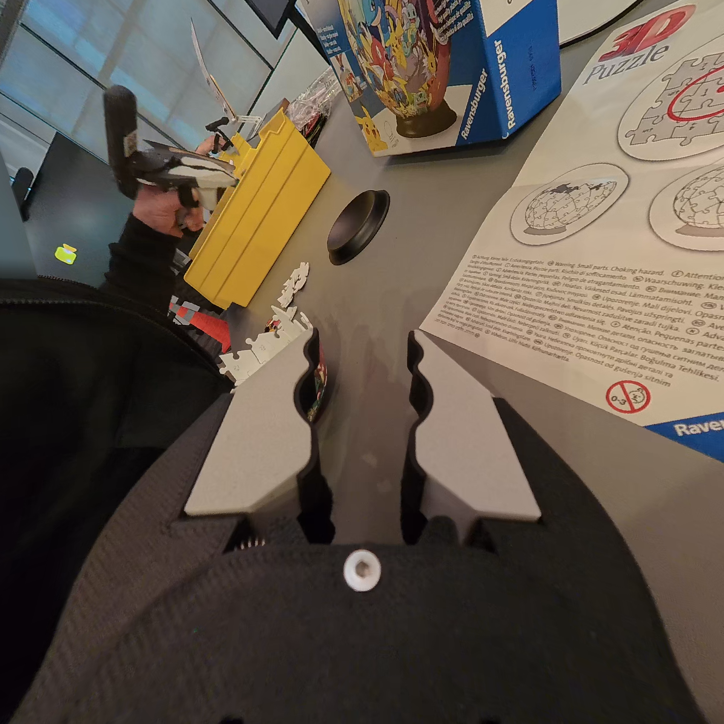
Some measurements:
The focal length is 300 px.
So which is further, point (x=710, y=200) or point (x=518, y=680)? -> Point (x=710, y=200).
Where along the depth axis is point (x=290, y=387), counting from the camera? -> About 96 mm.
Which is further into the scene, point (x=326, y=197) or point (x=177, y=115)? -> Point (x=177, y=115).
